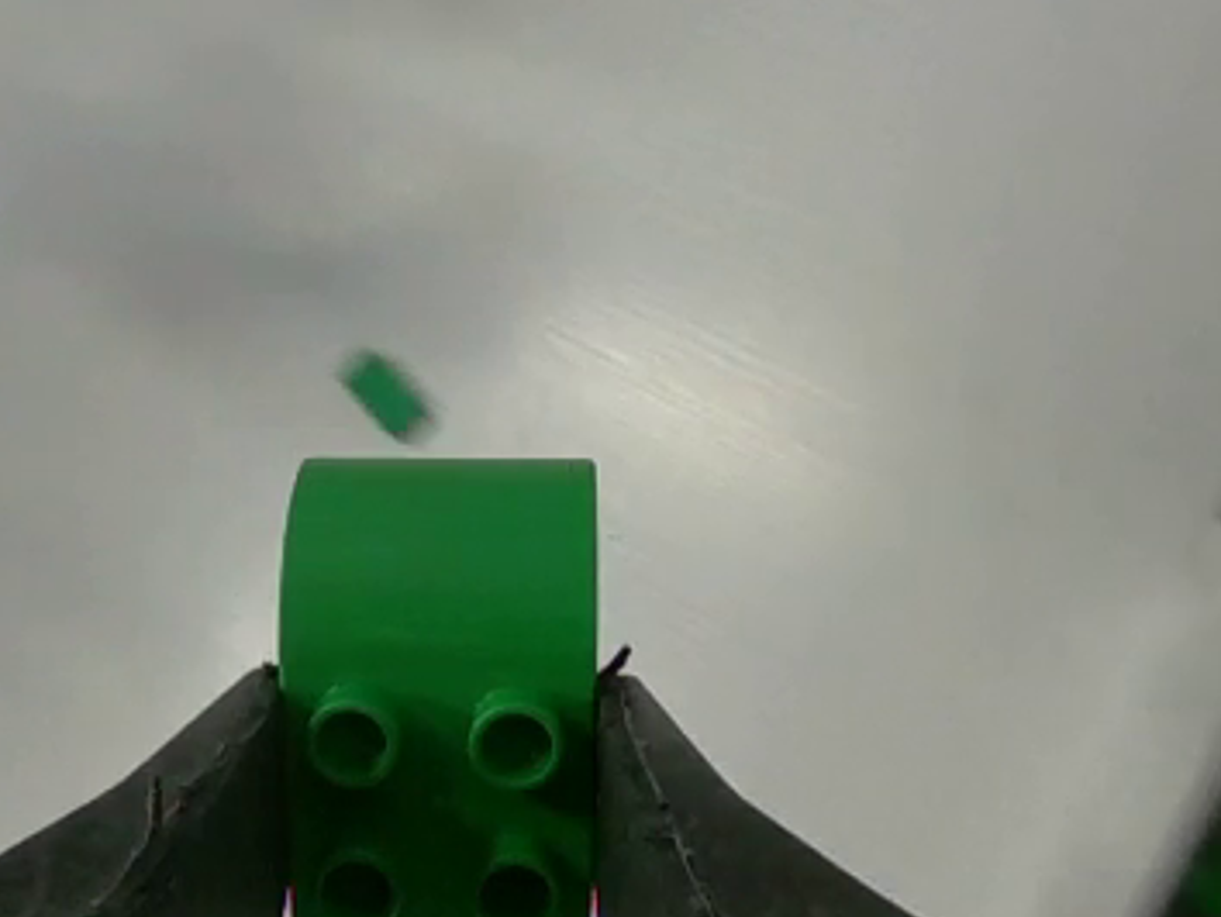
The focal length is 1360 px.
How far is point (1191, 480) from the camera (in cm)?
38.2
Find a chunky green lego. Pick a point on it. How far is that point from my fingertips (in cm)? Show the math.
Where the fingertips would meet: at (441, 702), depth ~ 14.9 cm
Chunky green lego: at (443, 577), depth ~ 13.3 cm
Ahead = object depth - fingertip depth = 13.3 - 14.9 = -1.6 cm
Right of the fingertips ~ 0.1 cm
Down from the fingertips ~ -1.4 cm
Total distance = sqrt(ahead**2 + right**2 + down**2) = sqrt((-1.6)**2 + 0.1**2 + (-1.4)**2) = 2.1 cm
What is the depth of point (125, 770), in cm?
52.5
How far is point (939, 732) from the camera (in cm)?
40.2
